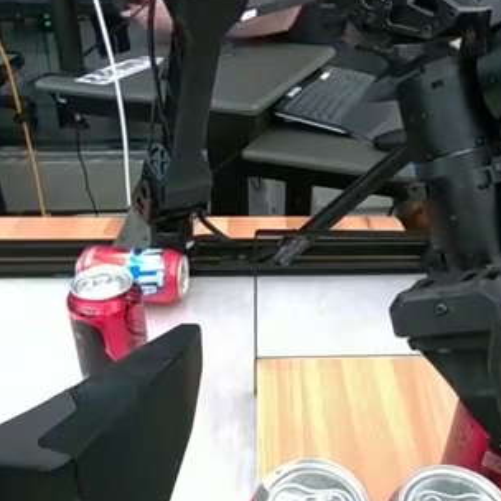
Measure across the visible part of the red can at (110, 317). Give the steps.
True size ~ 5.9 cm
Edges: (73, 325), (142, 311)
Apparent size = sqrt((142 - 73)**2 + (325 - 311)**2) = 70 px
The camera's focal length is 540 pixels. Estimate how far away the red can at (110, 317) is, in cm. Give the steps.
Depth = focal length * true size / apparent size = 540 * 5.9 / 70 = 45.5 cm
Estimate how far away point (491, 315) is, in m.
0.231
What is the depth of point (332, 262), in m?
0.724
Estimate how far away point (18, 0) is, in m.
2.948
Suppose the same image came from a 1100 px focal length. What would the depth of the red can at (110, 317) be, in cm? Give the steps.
Depth = focal length * true size / apparent size = 1100 * 5.9 / 70 = 92.7 cm
